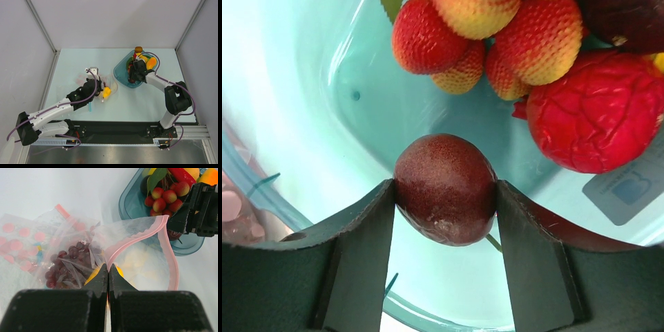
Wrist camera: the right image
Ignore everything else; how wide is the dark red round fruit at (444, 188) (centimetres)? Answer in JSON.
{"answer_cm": 5.3}

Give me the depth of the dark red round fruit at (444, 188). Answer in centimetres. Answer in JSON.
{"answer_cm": 13.0}

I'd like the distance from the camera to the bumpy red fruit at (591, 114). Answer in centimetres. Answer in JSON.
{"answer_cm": 11.9}

